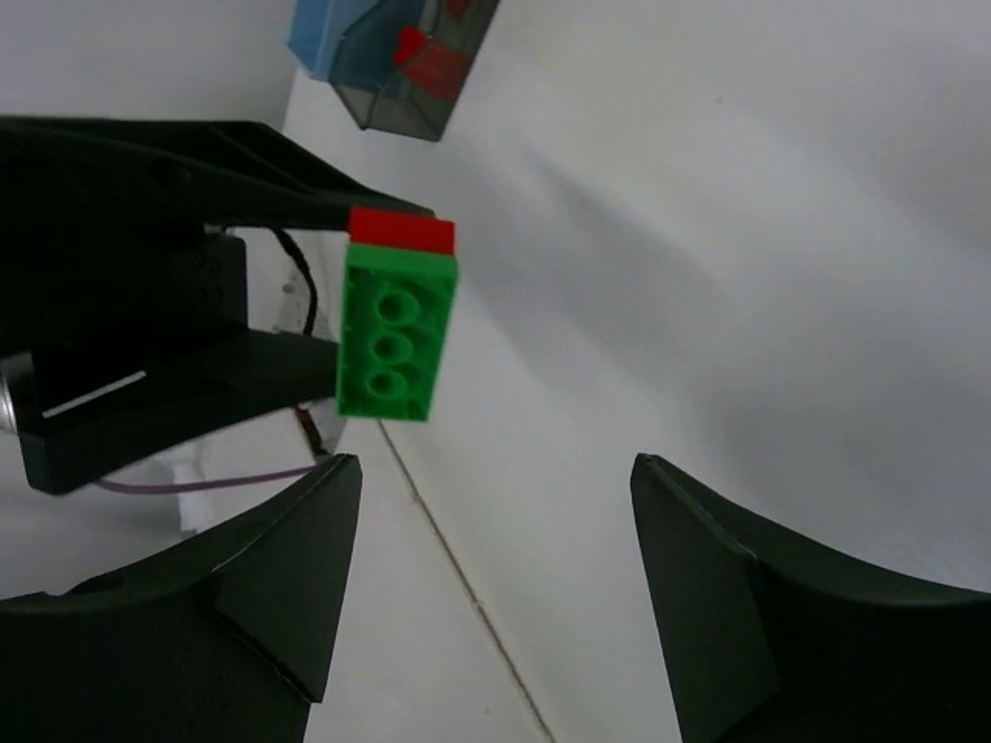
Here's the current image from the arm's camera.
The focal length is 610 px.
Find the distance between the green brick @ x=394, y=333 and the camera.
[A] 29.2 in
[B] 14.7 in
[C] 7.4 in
[C] 7.4 in
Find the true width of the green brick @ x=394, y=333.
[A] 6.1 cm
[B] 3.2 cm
[B] 3.2 cm
